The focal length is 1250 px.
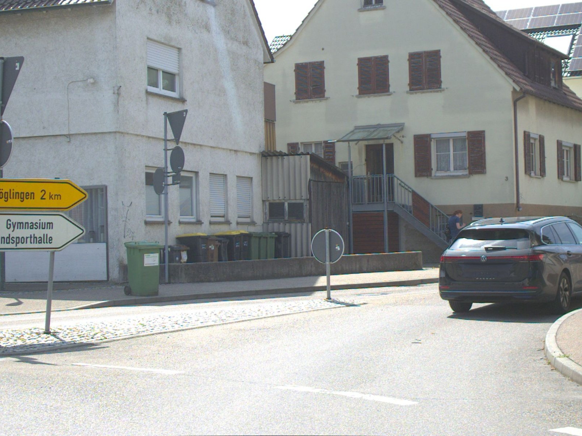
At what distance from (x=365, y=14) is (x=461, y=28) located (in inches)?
131

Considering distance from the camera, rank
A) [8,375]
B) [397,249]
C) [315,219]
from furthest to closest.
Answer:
[397,249] > [315,219] > [8,375]

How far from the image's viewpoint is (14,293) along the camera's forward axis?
83.2ft

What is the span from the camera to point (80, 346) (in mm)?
15427

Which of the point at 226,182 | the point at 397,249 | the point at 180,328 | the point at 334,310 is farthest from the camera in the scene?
the point at 397,249

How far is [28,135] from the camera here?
93.9ft

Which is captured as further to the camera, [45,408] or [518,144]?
[518,144]

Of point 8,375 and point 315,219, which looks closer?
point 8,375

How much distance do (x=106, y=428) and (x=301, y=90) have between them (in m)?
32.8

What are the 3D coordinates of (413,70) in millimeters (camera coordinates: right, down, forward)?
(3875, -4672, 39662)

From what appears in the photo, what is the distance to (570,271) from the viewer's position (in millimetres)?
18580

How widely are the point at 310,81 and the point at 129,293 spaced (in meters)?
17.5

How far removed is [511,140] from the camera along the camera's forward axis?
38164mm

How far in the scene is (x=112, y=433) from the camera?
8850mm

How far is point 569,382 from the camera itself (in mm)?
11856

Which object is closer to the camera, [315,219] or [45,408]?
[45,408]

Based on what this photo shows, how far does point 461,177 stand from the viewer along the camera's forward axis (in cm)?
3886

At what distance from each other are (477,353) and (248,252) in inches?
736

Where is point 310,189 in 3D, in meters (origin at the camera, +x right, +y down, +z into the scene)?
(0.57, -0.83, 35.90)

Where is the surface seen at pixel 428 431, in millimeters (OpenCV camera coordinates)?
(1004, 1554, 9126)

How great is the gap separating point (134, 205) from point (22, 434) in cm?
1936

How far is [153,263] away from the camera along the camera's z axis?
24.4 m

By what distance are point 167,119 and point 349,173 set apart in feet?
33.0
